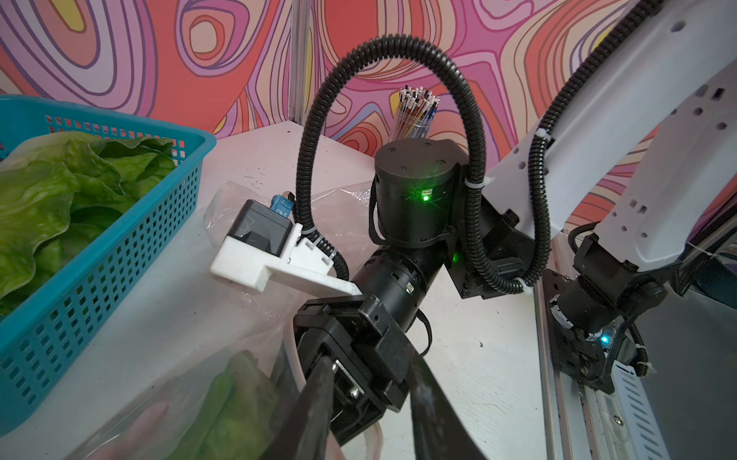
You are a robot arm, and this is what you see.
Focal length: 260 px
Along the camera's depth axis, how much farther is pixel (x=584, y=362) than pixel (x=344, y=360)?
It's 18.6cm farther away.
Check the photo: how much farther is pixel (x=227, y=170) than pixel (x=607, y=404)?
By about 19.1cm.
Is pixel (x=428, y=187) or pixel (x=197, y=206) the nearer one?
The nearer one is pixel (x=428, y=187).
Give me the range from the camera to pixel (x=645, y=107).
Somewhere near 15.3cm.
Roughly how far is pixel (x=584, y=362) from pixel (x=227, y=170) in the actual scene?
Roughly 64.0cm.
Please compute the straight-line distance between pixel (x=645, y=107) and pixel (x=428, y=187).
My estimate is 13.5cm.
